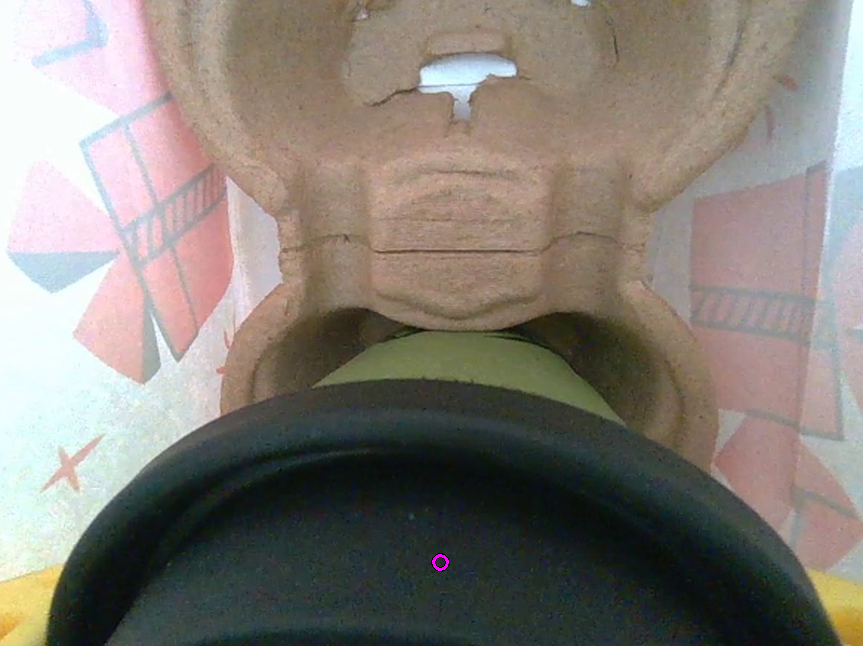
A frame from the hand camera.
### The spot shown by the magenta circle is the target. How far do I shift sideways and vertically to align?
right 2mm; up 35mm

